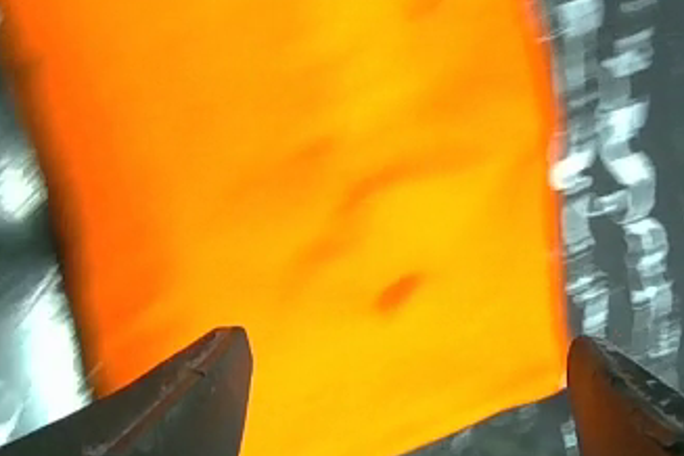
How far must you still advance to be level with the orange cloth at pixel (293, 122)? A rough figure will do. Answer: ~13 cm
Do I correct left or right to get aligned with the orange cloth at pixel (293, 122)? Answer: left
